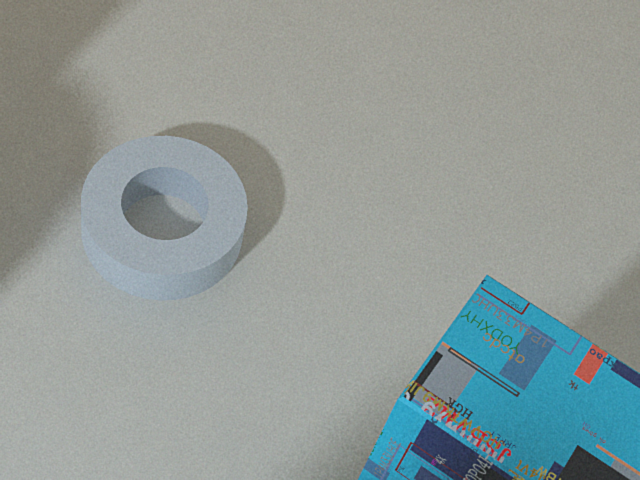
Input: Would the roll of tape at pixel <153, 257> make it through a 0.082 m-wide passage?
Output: yep
